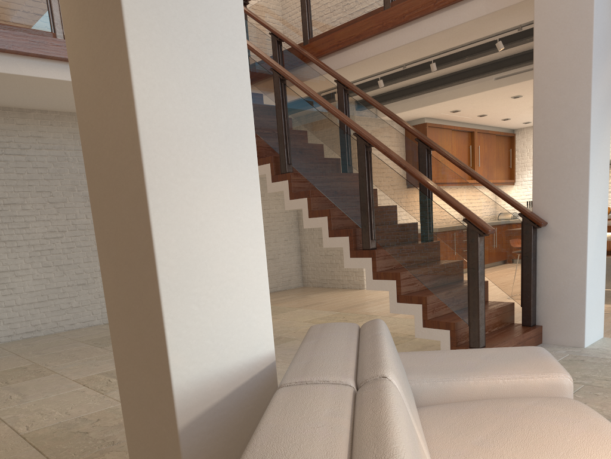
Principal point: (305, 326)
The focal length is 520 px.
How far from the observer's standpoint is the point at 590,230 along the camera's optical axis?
416 cm

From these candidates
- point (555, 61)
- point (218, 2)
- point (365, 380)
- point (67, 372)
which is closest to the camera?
point (365, 380)

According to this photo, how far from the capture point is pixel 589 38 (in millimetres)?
3881

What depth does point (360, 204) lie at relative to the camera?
449 centimetres

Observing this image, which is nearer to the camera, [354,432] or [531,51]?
[354,432]

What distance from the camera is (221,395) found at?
1848 millimetres

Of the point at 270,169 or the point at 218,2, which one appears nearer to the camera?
the point at 218,2

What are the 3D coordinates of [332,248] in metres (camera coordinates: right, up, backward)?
(0.47, 1.40, -9.30)

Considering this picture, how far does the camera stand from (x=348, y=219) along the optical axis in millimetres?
4916

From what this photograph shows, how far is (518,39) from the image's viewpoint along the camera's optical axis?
558 cm

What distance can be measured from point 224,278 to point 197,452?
2.01ft

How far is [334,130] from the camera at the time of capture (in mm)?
4597

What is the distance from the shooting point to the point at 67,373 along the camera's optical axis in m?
4.80

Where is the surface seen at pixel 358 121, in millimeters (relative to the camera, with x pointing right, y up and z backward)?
(558, 2162, -5494)

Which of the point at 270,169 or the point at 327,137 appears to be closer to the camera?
the point at 327,137

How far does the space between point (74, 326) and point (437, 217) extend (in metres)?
5.32

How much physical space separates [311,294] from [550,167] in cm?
499

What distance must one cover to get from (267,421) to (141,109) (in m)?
1.01

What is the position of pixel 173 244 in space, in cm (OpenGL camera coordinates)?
(-42, 26, -167)

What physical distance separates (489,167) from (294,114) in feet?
22.9

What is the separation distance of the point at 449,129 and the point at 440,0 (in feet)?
16.1

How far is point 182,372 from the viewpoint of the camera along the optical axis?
68.2 inches

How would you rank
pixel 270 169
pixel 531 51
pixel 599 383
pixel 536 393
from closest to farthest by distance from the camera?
1. pixel 536 393
2. pixel 599 383
3. pixel 270 169
4. pixel 531 51
